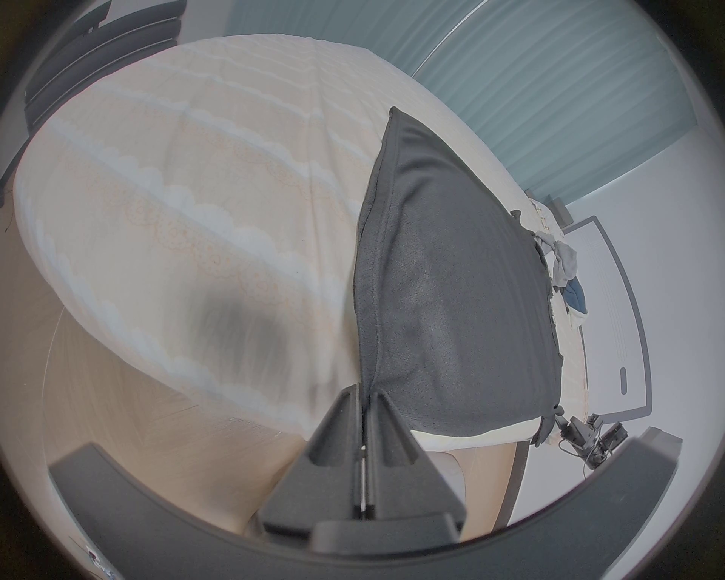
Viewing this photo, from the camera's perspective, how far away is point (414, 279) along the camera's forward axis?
0.478 feet

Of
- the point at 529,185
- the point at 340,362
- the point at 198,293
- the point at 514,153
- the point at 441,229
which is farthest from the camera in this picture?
the point at 529,185

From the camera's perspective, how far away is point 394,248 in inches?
5.68

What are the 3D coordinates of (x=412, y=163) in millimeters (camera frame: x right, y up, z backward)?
(57, 143, -194)

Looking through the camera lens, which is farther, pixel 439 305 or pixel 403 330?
pixel 439 305

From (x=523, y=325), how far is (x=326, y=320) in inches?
11.08

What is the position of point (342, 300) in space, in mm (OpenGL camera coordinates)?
(-11, -6, -116)

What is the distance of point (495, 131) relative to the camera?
1.005 metres

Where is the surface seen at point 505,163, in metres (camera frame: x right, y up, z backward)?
(1.153, 1.018, -1.177)

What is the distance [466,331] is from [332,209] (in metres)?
0.151

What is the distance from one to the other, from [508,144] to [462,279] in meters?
1.721

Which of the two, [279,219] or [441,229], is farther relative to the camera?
[441,229]

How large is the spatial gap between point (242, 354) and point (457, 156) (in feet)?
1.356

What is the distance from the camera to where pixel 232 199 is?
9.7 centimetres

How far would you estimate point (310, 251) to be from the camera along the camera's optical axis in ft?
0.373

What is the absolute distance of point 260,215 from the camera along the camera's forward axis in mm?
103

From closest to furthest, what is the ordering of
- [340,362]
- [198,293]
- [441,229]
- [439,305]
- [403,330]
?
1. [198,293]
2. [340,362]
3. [403,330]
4. [439,305]
5. [441,229]

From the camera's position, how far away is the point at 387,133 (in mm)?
206

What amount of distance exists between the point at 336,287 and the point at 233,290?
57 millimetres

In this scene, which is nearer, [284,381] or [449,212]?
[284,381]

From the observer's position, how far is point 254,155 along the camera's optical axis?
112 mm

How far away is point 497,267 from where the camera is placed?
0.224 m
